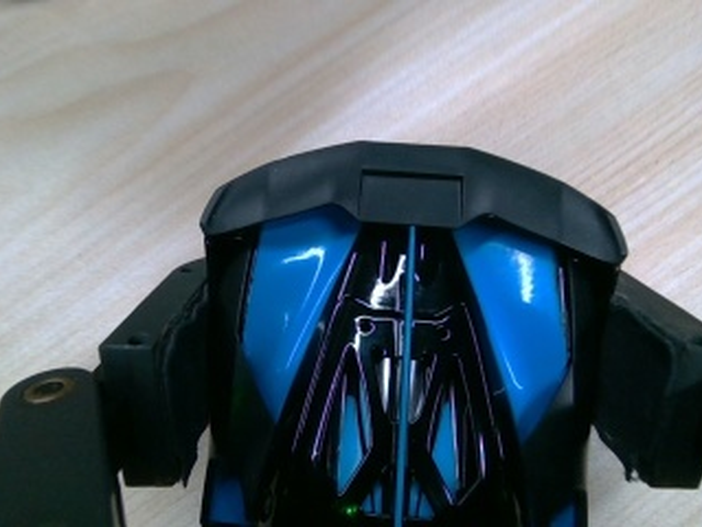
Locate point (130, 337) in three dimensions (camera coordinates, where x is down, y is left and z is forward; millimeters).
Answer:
(10, 30, 65)

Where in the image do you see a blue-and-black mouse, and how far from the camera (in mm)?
[404,354], 71 mm

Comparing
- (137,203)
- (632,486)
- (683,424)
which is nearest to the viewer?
(683,424)

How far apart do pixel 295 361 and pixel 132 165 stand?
82 mm

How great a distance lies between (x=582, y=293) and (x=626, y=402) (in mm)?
18

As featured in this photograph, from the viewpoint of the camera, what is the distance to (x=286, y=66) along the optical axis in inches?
5.14

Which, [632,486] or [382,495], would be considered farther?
[632,486]

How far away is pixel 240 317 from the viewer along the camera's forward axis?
7.3 cm

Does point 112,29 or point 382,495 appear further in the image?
point 112,29

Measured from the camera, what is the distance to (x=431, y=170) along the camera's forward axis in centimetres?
7.1

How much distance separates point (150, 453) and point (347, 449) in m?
0.028

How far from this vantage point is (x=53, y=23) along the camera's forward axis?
0.136 m

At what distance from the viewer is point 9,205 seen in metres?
0.122

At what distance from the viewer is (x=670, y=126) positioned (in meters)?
0.123

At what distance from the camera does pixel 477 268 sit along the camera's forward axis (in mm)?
72

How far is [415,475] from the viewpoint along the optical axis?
0.222 feet

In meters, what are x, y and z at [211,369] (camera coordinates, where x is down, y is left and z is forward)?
(0.017, 0.022, 0.077)
